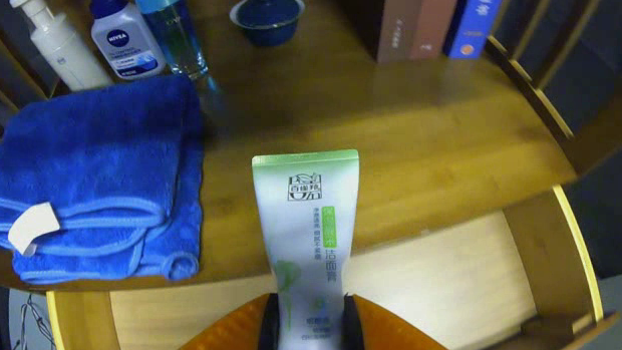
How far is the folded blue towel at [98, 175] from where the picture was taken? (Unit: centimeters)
18.4 cm
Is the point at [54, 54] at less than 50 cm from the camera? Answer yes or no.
Yes
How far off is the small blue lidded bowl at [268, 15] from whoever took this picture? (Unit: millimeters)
280 mm
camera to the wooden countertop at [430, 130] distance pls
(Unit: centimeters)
26.5 cm
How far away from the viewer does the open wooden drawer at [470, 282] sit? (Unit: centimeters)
30.8 cm
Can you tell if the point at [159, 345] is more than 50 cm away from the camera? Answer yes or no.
No
